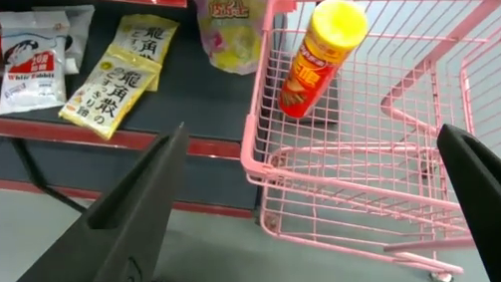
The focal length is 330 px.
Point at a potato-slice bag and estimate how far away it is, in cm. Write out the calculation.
Position in the image: (123, 75)
Endpoints: (83, 126), (136, 55)
Apparent size = sqrt((136 - 83)^2 + (126 - 55)^2) = 89 px
True size: about 18.4 cm
Depth = focal length * true size / apparent size = 330 * 18.4 / 89 = 68.2 cm
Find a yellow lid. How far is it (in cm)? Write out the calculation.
Position in the image: (340, 20)
Endpoints: (318, 6), (362, 39)
Apparent size = sqrt((362 - 318)^2 + (39 - 6)^2) = 55 px
True size: about 6.6 cm
Depth = focal length * true size / apparent size = 330 * 6.6 / 55 = 39.6 cm
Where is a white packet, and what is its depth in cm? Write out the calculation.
Position in the image: (34, 30)
Endpoints: (31, 12), (35, 108)
Apparent size = sqrt((35 - 31)^2 + (108 - 12)^2) = 96 px
True size: about 21.0 cm
Depth = focal length * true size / apparent size = 330 * 21.0 / 96 = 72.2 cm
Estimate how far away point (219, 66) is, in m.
0.70
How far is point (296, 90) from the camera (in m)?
0.49
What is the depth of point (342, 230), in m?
1.07
